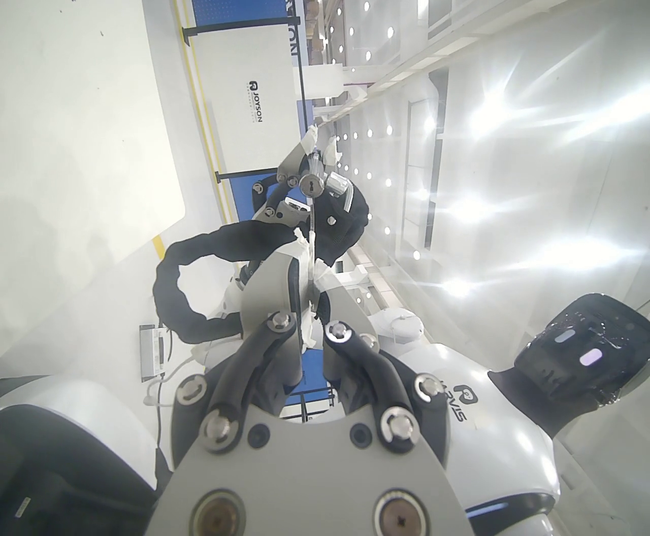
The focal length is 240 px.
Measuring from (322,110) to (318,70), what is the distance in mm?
1408

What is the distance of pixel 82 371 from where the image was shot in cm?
85.7

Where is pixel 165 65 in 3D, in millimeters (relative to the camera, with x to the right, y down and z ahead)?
(-1287, -1726, 1942)

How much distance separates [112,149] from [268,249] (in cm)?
40.5

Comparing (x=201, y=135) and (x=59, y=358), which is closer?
(x=59, y=358)

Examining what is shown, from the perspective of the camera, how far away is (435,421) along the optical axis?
2.52 inches

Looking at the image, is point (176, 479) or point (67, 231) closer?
point (176, 479)

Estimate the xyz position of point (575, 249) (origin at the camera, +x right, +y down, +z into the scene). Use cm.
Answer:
(315.7, -22.1, 273.7)

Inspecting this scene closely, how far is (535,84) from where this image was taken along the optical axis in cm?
273.5

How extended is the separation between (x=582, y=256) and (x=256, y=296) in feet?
13.509

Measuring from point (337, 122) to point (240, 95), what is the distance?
5.349 m

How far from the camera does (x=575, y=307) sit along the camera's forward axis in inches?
16.46

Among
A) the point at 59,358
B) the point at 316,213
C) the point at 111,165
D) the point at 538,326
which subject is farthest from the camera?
the point at 538,326

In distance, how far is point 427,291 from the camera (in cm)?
526.0

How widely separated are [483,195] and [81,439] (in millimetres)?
4782

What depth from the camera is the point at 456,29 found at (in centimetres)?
321.4

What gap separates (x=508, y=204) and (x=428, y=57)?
2764 millimetres

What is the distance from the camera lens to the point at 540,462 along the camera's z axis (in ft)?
0.983

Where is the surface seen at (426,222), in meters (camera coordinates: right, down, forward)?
(2.323, -0.959, 5.064)

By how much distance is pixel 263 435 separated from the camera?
61 millimetres

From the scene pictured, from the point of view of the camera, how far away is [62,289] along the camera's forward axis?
28.6 centimetres

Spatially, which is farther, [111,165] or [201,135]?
[201,135]

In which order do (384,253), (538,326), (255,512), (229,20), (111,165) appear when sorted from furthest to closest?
(384,253) > (538,326) > (229,20) > (111,165) > (255,512)
